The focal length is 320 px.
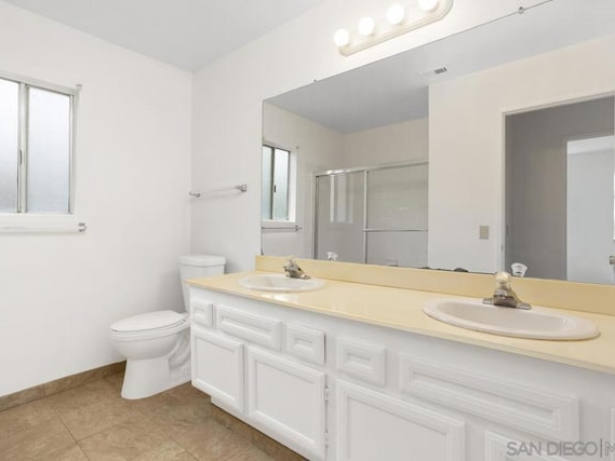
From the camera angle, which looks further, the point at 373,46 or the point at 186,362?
the point at 186,362

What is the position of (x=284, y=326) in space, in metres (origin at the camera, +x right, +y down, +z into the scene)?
(-0.09, 0.40, 1.31)

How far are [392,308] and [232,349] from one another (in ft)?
2.55

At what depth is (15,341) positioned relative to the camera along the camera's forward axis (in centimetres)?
187

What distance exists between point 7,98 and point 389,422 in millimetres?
2679

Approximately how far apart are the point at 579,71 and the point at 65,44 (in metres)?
2.77

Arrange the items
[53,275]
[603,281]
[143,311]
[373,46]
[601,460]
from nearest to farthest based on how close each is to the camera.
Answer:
[601,460], [603,281], [373,46], [53,275], [143,311]

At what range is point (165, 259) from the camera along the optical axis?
2.59 m

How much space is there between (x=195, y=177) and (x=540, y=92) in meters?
2.35

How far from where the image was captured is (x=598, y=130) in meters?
1.17

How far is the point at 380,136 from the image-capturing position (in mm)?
1688

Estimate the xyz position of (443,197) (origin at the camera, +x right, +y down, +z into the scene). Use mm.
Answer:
(621, -153, 1479)

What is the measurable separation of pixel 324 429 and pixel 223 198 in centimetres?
175

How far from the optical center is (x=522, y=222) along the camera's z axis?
129 cm

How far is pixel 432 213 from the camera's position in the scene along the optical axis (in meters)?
1.51

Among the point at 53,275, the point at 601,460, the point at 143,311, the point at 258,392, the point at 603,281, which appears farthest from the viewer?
the point at 143,311

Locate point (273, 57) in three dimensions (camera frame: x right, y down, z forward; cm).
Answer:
(-23, -115, 213)

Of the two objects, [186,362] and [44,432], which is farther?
[186,362]

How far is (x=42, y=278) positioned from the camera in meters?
1.96

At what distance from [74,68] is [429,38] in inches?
86.7

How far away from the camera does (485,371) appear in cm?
87

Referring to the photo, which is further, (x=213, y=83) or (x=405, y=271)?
(x=213, y=83)

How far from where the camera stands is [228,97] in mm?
2418
